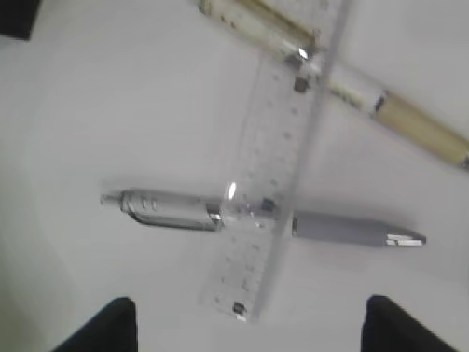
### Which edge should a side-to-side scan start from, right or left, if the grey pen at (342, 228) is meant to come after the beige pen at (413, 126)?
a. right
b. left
a.

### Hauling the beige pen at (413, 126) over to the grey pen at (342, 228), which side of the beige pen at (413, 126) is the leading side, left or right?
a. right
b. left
b.

